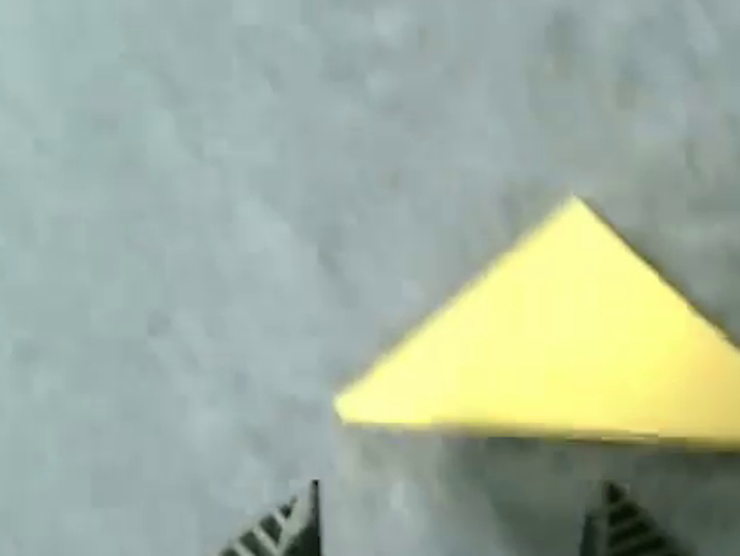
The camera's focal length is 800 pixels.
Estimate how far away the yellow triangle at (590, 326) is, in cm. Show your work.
Physical size ~ 4.0 cm
Opposite edges: (582, 442), (598, 215)
Size in pixels = sqrt((598 - 582)**2 + (442 - 215)**2) = 228 px
Distance from the camera = focal length * physical size / size in pixels = 800 * 4.0 / 228 = 14.0 cm
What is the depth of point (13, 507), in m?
0.193
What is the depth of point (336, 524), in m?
0.160
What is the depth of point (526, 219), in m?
0.160
